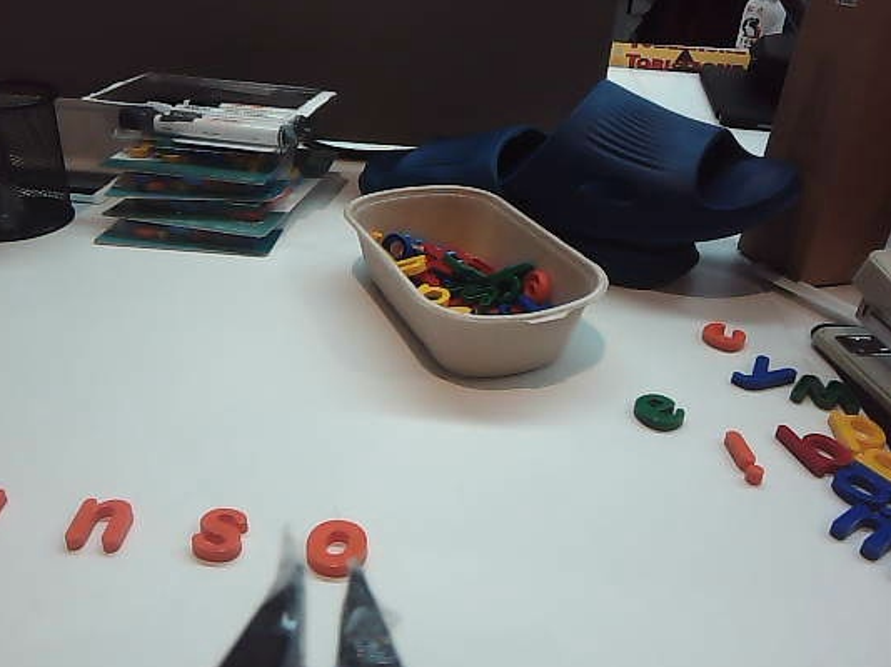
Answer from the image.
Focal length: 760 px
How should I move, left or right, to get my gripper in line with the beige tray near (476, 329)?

Going by the photo, right.

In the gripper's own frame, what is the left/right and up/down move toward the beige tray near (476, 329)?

Move the gripper 4.6 cm to the right and 13.6 cm down.

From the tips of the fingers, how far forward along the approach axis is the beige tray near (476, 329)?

About 25.5 cm, forward only.

